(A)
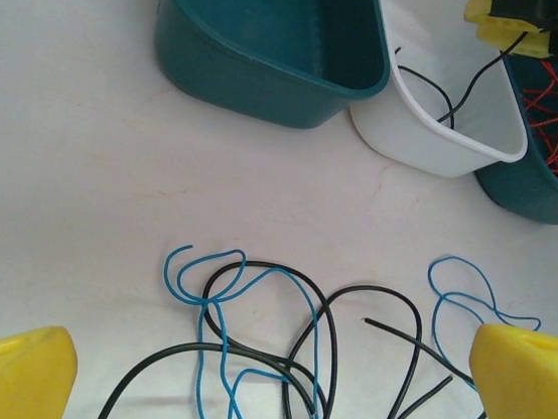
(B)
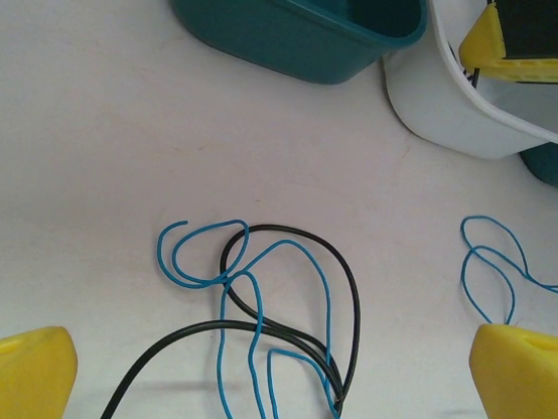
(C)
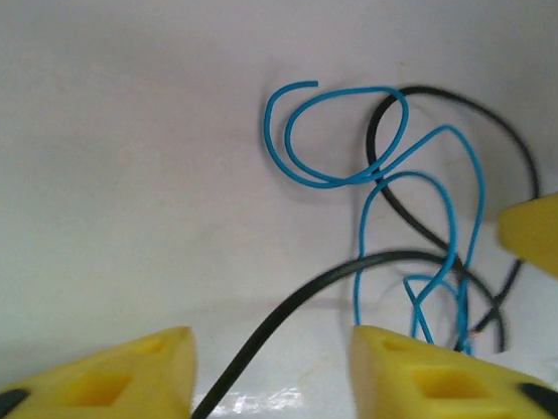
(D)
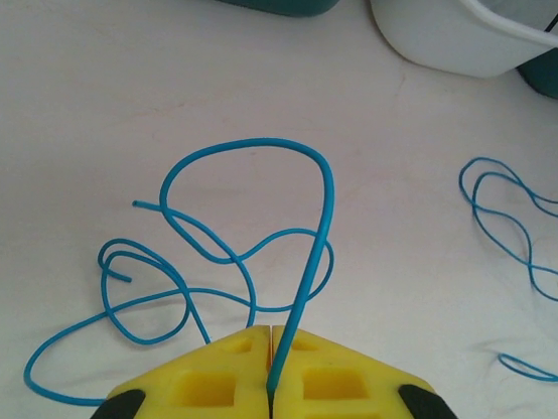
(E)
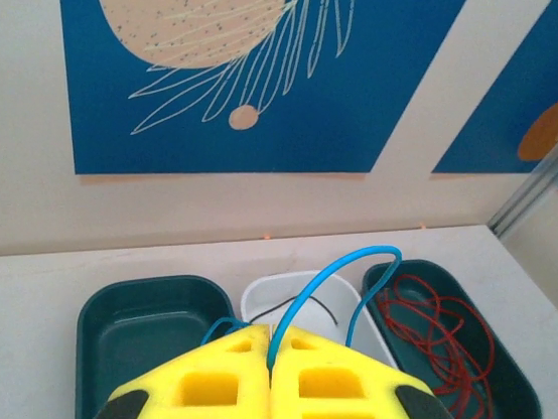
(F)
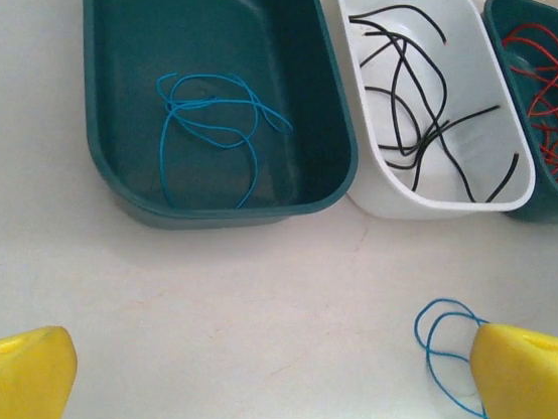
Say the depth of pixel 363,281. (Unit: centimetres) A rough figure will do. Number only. 31
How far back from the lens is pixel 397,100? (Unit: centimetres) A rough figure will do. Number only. 38
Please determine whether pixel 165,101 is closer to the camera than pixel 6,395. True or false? False
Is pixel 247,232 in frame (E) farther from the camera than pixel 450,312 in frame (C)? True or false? True
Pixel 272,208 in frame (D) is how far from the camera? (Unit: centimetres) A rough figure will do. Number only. 20
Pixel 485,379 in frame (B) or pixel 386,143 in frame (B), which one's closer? pixel 485,379 in frame (B)
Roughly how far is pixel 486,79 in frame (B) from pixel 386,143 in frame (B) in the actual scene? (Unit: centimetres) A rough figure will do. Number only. 17
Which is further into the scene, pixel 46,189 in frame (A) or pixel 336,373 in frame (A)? pixel 336,373 in frame (A)
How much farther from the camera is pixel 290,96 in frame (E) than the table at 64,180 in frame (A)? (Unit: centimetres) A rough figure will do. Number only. 27
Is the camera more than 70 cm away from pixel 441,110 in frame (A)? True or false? False
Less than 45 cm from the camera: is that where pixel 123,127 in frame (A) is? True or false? True
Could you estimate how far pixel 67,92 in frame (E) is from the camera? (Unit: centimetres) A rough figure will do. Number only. 38
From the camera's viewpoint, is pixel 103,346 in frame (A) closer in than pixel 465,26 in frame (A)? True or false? True
